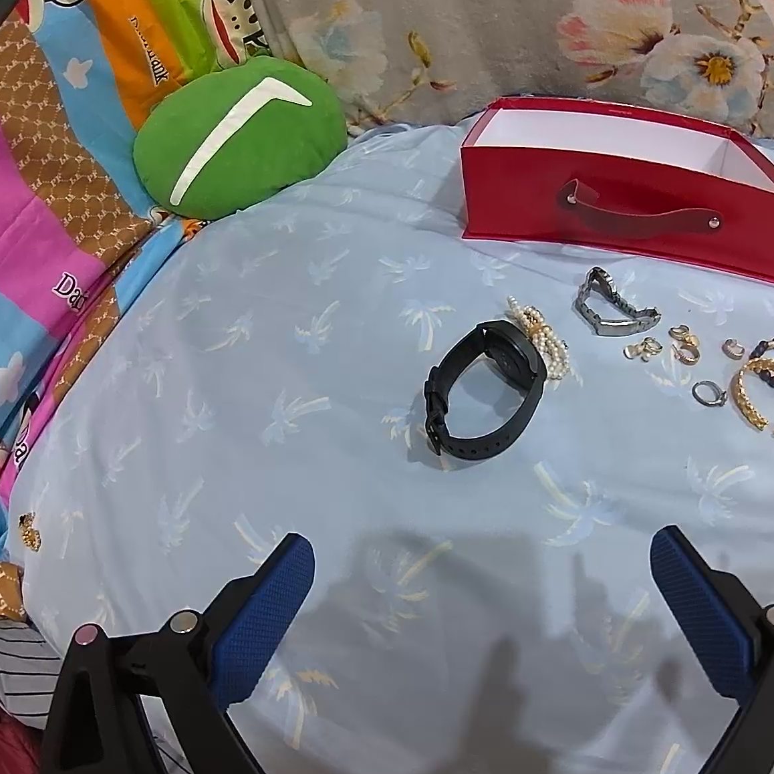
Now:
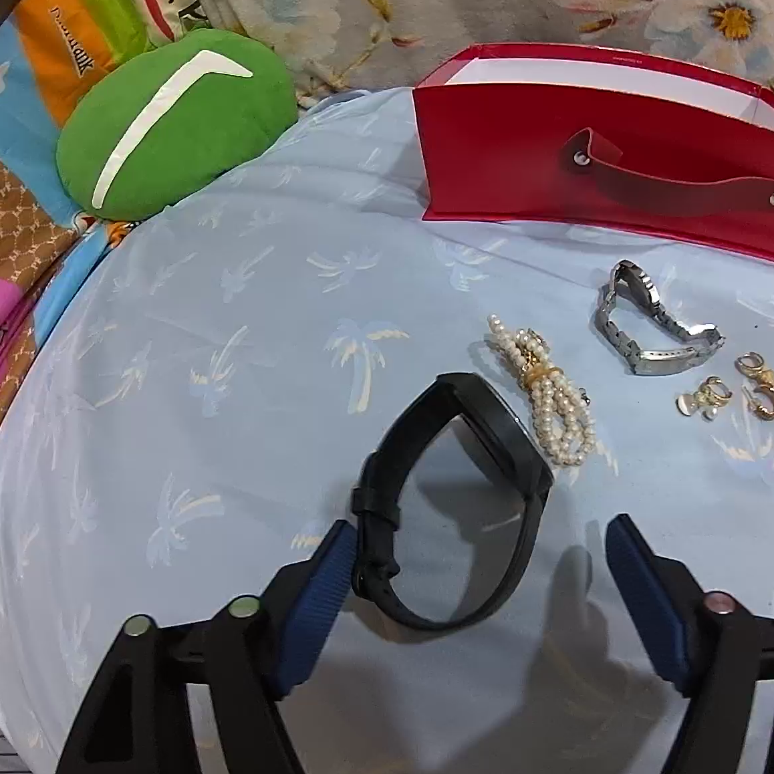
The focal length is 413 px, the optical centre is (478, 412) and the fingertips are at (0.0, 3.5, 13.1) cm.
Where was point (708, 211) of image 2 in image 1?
[659, 234]
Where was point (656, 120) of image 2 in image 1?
[623, 173]
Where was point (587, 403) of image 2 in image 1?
[565, 346]
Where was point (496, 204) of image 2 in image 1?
[513, 229]
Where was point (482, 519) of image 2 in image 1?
[500, 400]
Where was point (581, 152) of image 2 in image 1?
[572, 194]
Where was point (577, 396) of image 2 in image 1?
[560, 342]
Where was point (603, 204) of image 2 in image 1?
[586, 230]
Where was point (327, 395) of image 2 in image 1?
[403, 341]
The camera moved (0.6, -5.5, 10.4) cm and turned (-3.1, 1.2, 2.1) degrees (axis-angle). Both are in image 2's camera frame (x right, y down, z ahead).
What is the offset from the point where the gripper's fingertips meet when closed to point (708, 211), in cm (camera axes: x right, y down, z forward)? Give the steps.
Same point in image 1: (659, 234)
Lens distortion: too large to triangulate
Depth ≈ 18.9 cm
Right of the camera ≈ 13.1 cm
Down from the camera ≈ -11.5 cm
Offset = (right, down, depth) − fingertips = (13.1, -11.5, 18.9) − (0.0, 3.5, 13.1) = (13.1, -15.0, 5.8) cm
Between the fingers? no
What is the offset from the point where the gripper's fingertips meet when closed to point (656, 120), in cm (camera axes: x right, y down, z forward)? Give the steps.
Same point in image 1: (623, 173)
Lens distortion: too large to triangulate
Depth ≈ 16.8 cm
Right of the camera ≈ 9.7 cm
Down from the camera ≈ -15.9 cm
Offset = (right, down, depth) − fingertips = (9.7, -15.9, 16.8) − (0.0, 3.5, 13.1) = (9.7, -19.4, 3.7) cm
Between the fingers? no
